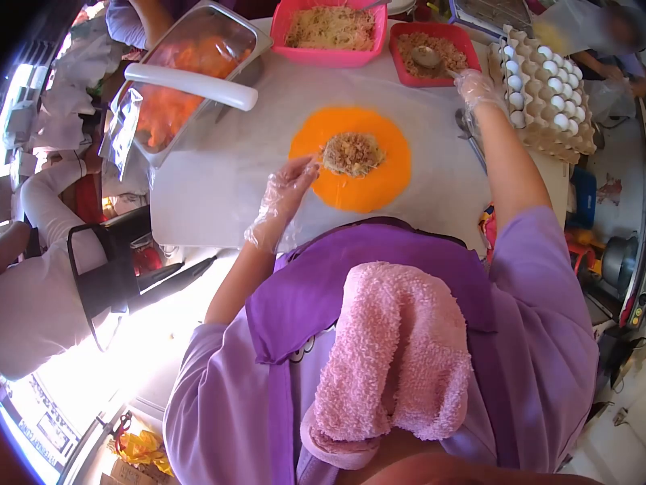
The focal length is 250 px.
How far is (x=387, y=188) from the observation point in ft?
1.676

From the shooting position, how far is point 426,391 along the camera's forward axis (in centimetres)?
10.3

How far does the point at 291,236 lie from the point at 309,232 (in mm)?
103

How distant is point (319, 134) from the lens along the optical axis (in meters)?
0.493

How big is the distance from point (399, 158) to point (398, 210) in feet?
0.376

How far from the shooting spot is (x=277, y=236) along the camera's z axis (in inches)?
14.88

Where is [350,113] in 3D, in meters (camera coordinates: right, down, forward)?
(0.053, -0.278, 0.479)

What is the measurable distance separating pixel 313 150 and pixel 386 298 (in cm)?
44.4

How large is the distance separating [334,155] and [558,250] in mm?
417

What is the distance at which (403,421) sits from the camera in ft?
0.328

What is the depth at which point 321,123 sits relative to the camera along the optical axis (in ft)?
1.601

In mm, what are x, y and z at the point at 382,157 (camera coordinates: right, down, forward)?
(121, -178, 485)

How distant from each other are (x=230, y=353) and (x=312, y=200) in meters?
0.379

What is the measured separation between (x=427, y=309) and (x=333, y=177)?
0.433m

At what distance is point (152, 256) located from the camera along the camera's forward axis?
125.3 cm

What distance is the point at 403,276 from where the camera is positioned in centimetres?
11.8

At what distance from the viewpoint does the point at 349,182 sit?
0.511 meters

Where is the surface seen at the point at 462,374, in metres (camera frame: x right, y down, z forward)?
(0.071, 0.069, 0.100)
